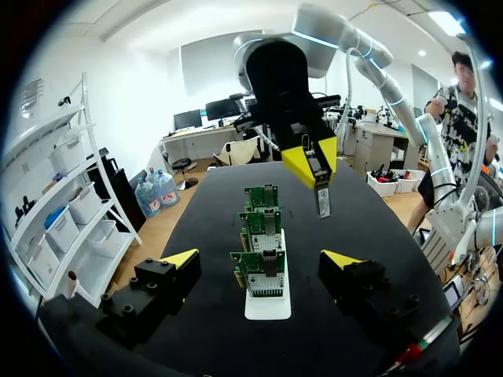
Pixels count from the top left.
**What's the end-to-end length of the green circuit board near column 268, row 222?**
56 mm

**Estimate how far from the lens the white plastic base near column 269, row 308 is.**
237 mm

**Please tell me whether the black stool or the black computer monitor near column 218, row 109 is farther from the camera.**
the black computer monitor

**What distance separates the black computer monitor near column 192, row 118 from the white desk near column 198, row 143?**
537 mm

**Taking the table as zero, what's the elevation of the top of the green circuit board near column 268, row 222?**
151 mm

